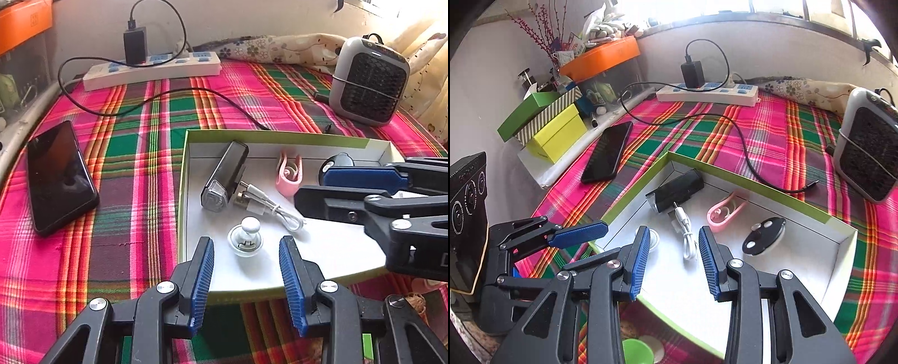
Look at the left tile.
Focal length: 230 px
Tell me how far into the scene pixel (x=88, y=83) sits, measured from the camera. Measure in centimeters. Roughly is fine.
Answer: Close to 33cm.
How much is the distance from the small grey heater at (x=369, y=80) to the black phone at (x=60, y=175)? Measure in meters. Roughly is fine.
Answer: About 0.41m apart.
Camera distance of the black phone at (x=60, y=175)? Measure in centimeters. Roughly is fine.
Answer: Somewhere near 20cm.
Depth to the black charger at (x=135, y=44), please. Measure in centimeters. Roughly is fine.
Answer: Close to 33cm.
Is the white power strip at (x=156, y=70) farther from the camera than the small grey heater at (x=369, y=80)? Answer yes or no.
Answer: yes
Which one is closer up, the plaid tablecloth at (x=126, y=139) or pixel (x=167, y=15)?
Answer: The plaid tablecloth at (x=126, y=139) sits closer.
